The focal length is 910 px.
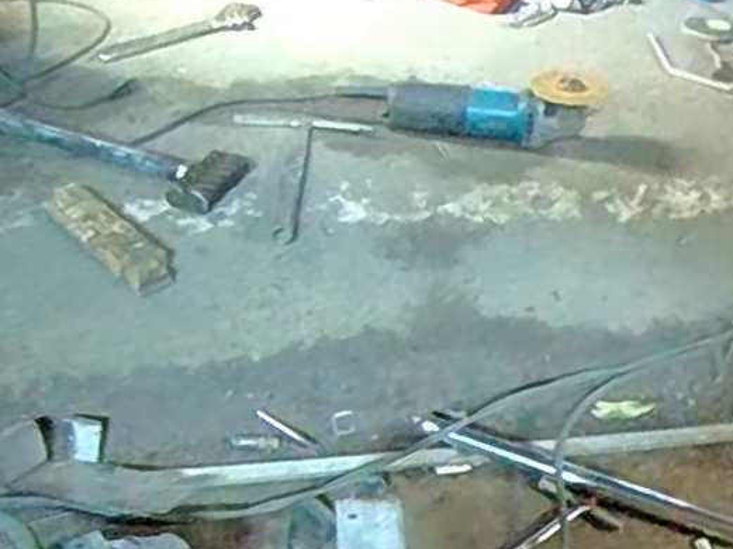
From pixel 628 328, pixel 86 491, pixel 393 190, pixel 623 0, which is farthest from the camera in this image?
pixel 623 0

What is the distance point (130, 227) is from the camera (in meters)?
0.926

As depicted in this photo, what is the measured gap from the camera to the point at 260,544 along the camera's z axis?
702 millimetres

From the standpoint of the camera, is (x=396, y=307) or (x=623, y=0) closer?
(x=396, y=307)

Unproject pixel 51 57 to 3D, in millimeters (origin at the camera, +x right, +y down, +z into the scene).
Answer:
(-462, -319, 1360)

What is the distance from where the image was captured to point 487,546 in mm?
714

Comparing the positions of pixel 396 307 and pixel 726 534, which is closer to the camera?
pixel 726 534

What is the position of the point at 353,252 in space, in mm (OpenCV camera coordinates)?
(-13, -23, 951)

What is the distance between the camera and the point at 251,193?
1.029 metres

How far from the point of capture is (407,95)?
1108mm

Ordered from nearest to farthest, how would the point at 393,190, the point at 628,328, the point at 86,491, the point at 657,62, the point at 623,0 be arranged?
the point at 86,491 → the point at 628,328 → the point at 393,190 → the point at 657,62 → the point at 623,0

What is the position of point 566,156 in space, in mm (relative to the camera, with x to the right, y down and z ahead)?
(243, -143, 1102)

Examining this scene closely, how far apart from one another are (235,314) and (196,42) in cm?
64.9

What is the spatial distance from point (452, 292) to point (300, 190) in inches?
9.41

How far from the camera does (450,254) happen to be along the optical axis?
3.084 ft

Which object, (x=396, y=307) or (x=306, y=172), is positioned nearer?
(x=396, y=307)

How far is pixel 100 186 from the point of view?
1016 millimetres

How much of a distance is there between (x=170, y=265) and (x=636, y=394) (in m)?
0.466

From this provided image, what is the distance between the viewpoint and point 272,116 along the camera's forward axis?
1.173 meters

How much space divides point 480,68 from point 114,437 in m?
0.797

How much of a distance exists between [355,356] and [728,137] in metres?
0.626

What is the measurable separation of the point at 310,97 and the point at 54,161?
339mm

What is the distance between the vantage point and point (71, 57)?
1366 millimetres
